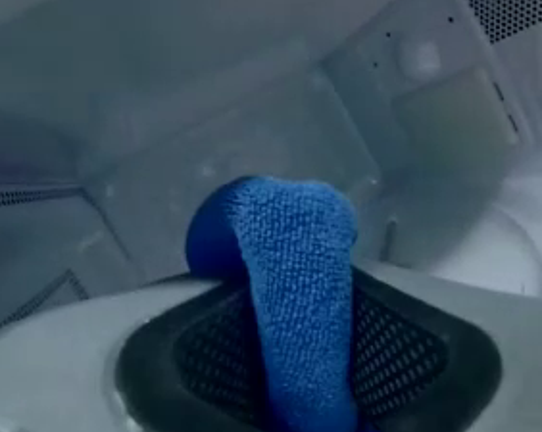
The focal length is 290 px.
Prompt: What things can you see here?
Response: blue cloth, dark mesh-patterned piece, pale panels with small holes

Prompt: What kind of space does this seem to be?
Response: a pale, enclosed interior, like inside an appliance

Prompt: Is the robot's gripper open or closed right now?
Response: can't tell from this view

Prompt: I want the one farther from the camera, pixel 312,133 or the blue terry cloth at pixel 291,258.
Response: Pixel 312,133.

